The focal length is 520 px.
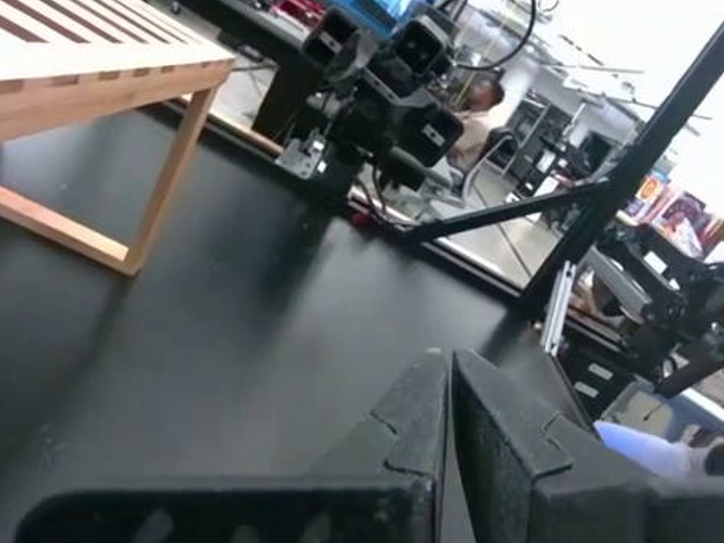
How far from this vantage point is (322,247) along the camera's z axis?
599 millimetres

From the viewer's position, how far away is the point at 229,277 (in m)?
0.443

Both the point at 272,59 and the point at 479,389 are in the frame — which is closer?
the point at 479,389

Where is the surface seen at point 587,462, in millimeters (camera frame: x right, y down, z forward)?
(27, 23, 59)

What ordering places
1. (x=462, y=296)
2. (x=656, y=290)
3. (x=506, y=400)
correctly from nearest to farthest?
(x=506, y=400), (x=462, y=296), (x=656, y=290)

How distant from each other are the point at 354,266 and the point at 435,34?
0.865 feet

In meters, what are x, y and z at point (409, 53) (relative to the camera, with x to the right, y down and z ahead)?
(0.052, -0.232, 0.550)

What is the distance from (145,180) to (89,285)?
193 millimetres

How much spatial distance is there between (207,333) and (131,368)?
2.64 inches

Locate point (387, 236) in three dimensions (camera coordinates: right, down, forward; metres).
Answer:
(0.039, -0.051, 0.756)

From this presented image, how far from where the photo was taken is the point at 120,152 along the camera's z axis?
53.8 centimetres

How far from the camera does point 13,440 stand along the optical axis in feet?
0.785

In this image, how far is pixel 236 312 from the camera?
0.406 m

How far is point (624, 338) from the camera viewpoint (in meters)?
0.878

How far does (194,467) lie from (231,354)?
10.1 centimetres

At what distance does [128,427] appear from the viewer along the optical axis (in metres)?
0.274

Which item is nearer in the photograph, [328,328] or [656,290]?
[328,328]

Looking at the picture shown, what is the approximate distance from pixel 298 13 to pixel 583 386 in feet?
3.560

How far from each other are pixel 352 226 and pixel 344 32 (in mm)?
258

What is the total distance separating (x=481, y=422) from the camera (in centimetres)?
7.7

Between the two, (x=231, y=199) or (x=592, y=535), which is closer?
(x=592, y=535)

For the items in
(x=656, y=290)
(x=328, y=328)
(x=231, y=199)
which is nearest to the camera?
(x=328, y=328)

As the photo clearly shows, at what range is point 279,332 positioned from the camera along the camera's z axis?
0.414 meters
